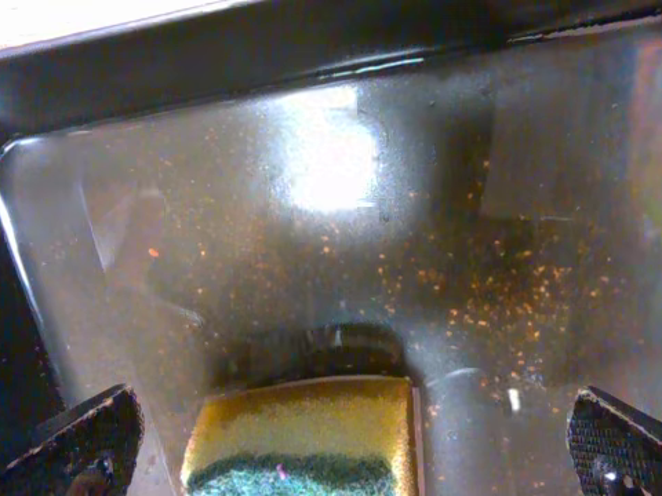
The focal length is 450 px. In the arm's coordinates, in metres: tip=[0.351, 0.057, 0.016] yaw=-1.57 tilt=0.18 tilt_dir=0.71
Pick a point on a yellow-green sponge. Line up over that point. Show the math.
Yellow-green sponge: pixel (304, 440)
Going straight down, the gripper lands at: (360, 372)
Gap right in the picture: about -0.011 m
Gap up in the picture: about -0.009 m
Picture right, in the arm's axes = (cos(yaw), sin(yaw)) = (cos(-1.57), sin(-1.57)) = (0.001, -1.000)
Picture up, in the arm's axes = (-sin(yaw), cos(yaw)) = (1.000, 0.001)
Move = gap right * picture right + gap up * picture up = -0.011 * (0.001, -1.000) + (-0.009) * (1.000, 0.001) = (-0.009, 0.011) m
Goal = tip + move = (0.351, 0.057) + (-0.009, 0.011) = (0.342, 0.068) m
Distance to move = sqrt((-0.009)^2 + 0.011^2) = 0.014 m
Already lined up (within 0.02 m)? 0.014 < 0.02, so yes
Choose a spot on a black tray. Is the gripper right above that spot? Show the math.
Black tray: pixel (357, 207)
Going straight down, the gripper lands at: (360, 372)
Gap right in the picture: about -0.002 m
Gap up in the picture: about 0.039 m
Picture right, in the arm's axes = (cos(yaw), sin(yaw)) = (cos(-1.57), sin(-1.57)) = (0.001, -1.000)
Picture up, in the arm's axes = (-sin(yaw), cos(yaw)) = (1.000, 0.001)
Move = gap right * picture right + gap up * picture up = -0.002 * (0.001, -1.000) + 0.039 * (1.000, 0.001) = (0.039, 0.002) m
Goal = tip + move = (0.351, 0.057) + (0.039, 0.002) = (0.390, 0.059) m
Distance to move = sqrt(0.039^2 + 0.002^2) = 0.039 m
Lined up (within 0.02 m)? 0.039 >= 0.02, so no
